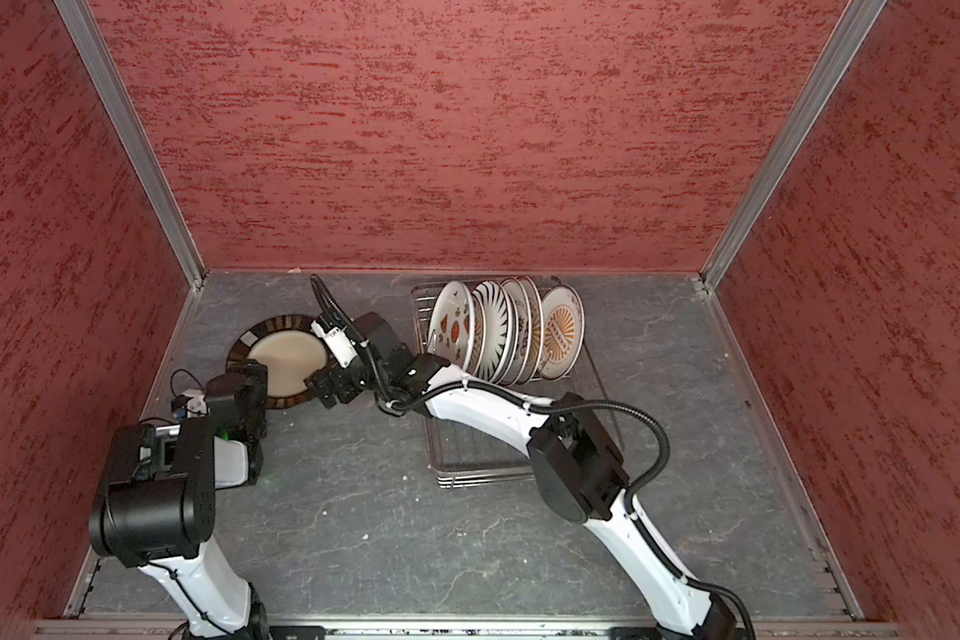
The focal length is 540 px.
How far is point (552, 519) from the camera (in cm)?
88.8
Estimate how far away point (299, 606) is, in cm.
79.9
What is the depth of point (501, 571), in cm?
83.3
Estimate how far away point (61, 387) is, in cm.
82.4
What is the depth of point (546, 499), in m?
0.645
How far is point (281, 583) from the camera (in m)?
0.815
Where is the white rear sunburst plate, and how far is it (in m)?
(564, 322), 1.011 m
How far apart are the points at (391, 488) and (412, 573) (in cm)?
14.1
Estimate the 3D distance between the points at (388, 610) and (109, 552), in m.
0.438
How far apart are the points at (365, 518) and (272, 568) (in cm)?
15.8
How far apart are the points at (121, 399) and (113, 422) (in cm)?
4.8
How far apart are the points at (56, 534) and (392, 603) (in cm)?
51.6
